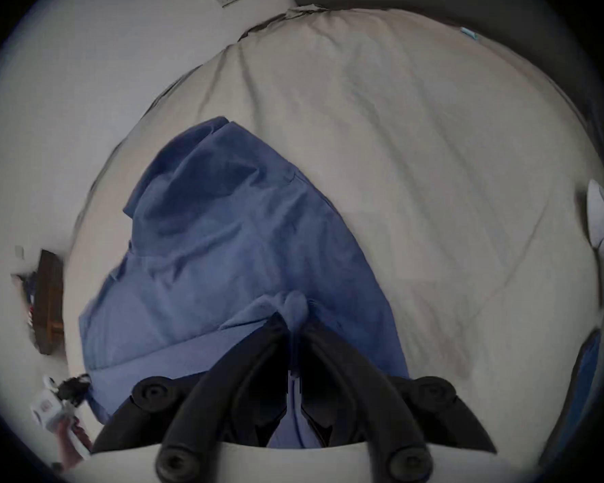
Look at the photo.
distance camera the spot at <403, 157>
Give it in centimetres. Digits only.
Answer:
12.9
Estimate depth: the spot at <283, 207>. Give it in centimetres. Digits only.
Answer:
13.8
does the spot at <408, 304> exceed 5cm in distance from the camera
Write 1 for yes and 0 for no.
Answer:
1
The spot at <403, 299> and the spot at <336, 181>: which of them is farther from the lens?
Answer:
spot at <336, 181>
